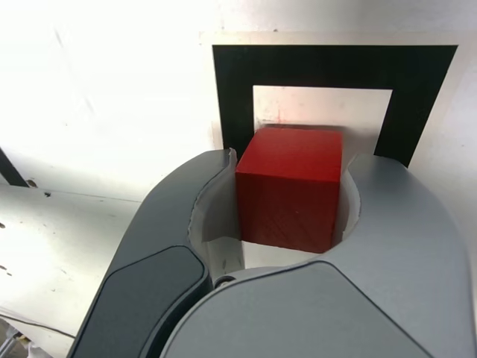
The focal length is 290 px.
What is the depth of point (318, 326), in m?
0.051
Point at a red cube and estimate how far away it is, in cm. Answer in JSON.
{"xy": [288, 168], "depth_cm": 11.0}
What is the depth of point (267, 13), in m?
0.116
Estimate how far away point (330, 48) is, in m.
0.120
